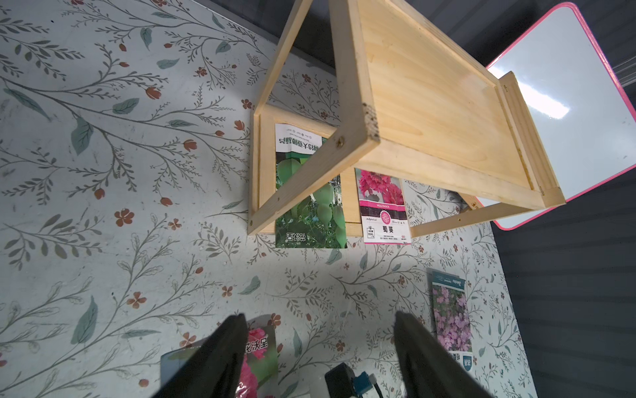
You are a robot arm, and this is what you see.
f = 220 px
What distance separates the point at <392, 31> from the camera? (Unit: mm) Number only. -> 190
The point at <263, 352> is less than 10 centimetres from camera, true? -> no
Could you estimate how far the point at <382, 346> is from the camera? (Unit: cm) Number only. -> 34.5
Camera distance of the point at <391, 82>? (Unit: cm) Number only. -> 16.6
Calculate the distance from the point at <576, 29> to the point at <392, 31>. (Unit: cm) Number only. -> 41.5
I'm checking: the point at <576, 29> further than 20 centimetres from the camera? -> yes
